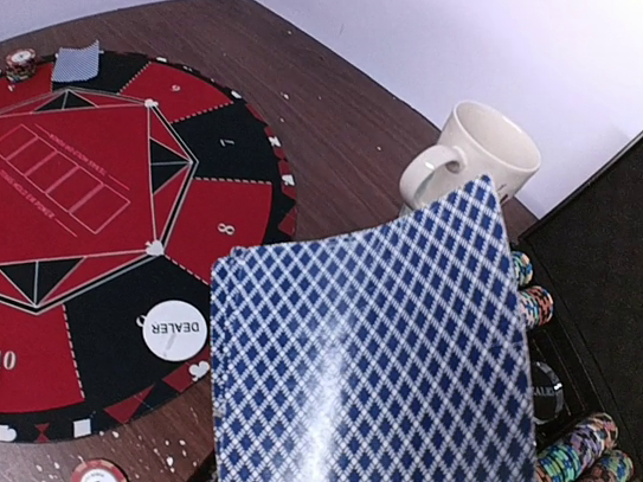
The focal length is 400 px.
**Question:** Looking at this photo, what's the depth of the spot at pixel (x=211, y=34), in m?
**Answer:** Approximately 0.555 meters

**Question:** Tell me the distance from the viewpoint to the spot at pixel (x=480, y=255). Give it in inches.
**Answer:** Approximately 2.8 inches

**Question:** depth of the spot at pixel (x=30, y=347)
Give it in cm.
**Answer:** Approximately 22.9 centimeters

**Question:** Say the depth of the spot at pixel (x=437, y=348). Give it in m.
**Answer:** Approximately 0.068 meters

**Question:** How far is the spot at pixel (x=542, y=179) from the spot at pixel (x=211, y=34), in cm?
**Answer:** Approximately 53.4 centimeters

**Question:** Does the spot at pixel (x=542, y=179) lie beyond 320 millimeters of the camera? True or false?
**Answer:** True

